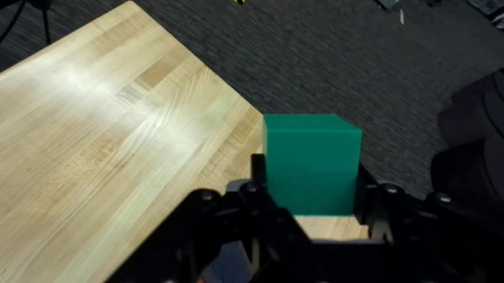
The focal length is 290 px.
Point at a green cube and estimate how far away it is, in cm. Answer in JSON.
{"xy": [310, 142], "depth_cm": 13.6}
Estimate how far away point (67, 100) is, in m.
0.360
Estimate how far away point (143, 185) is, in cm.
36.6
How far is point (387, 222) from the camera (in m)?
0.096
